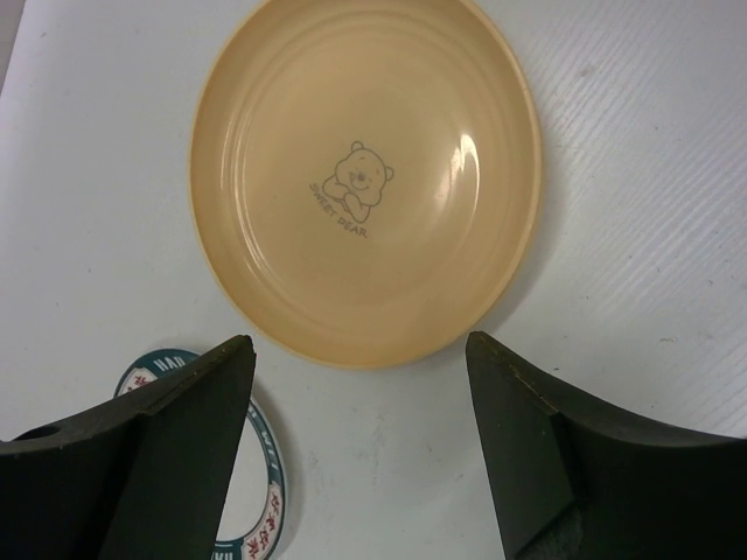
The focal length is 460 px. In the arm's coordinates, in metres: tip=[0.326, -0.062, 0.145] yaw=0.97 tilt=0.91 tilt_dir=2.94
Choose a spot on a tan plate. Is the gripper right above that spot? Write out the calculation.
Tan plate: at (367, 172)
Where the gripper would land: (449, 310)
Gap right in the picture ≈ -0.046 m
Gap up in the picture ≈ 0.073 m
Picture right, in the arm's axes = (cos(yaw), sin(yaw)) = (cos(0.97), sin(0.97)) = (0.565, 0.825)
Picture up, in the arm's axes = (-sin(yaw), cos(yaw)) = (-0.825, 0.565)
Move = gap right * picture right + gap up * picture up = -0.046 * (0.565, 0.825) + 0.073 * (-0.825, 0.565) = (-0.086, 0.003) m
Target = tip + move = (0.326, -0.062) + (-0.086, 0.003) = (0.240, -0.059) m
Length of the move = sqrt((-0.086)^2 + 0.003^2) = 0.086 m
Lined up (within 0.02 m)? 0.086 >= 0.02, so no
